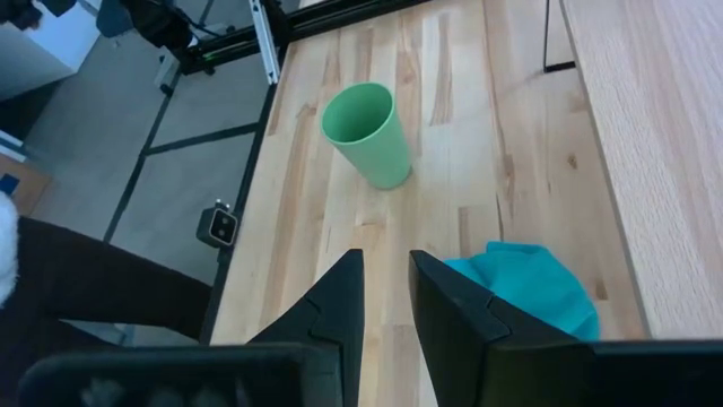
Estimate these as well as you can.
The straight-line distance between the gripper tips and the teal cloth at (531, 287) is 26 cm.
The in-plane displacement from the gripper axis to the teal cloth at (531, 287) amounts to 14 cm right and 13 cm down.
